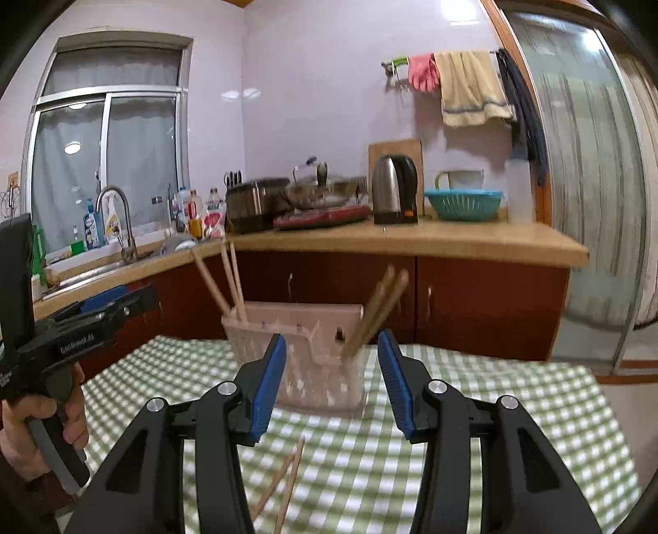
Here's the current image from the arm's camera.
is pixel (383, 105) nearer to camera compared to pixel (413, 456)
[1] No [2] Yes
1
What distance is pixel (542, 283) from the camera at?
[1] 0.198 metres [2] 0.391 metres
2
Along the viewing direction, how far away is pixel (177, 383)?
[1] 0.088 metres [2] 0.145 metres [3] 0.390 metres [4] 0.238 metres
3
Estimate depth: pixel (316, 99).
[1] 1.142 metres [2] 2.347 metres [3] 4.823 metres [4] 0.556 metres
1
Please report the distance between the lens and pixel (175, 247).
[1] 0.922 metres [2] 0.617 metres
1
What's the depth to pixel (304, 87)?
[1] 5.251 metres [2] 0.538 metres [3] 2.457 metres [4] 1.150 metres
4
